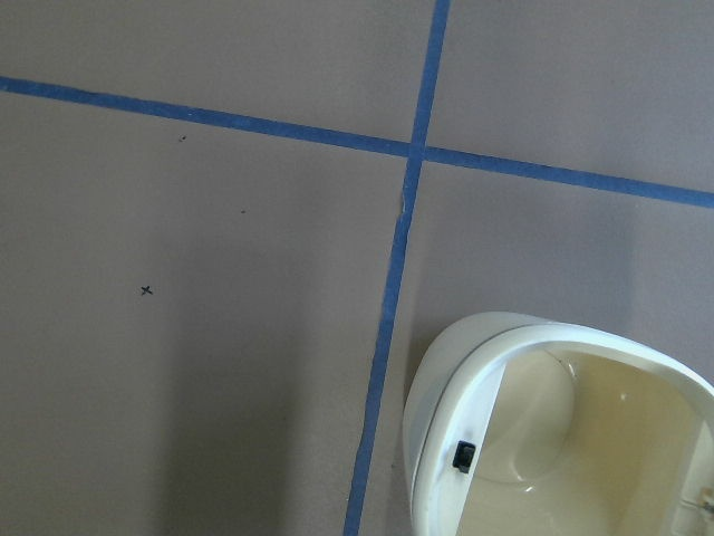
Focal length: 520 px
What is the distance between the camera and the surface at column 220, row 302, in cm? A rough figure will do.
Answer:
about 36 cm
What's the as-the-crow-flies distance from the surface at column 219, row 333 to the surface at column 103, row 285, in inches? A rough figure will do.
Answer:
about 3 in
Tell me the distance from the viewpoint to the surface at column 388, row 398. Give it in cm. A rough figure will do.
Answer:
about 36 cm
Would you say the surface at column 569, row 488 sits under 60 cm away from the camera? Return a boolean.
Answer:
true
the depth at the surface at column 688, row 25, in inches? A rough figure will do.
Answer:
about 14 in
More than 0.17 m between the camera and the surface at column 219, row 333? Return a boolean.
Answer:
true
